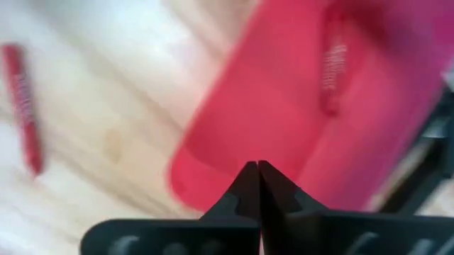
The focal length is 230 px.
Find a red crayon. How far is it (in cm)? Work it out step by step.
Position in the image: (18, 81)
Edges: (10, 44), (38, 174)
Size in pixels = √((38 − 10)² + (174 − 44)²) = 133 px
Real size ≈ 9.0 cm
Distance from the camera = focal length × real size ÷ size in pixels = 230 × 9.0 ÷ 133 = 15.6 cm
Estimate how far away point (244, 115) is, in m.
0.196
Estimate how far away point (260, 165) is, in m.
0.094
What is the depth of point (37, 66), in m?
0.156
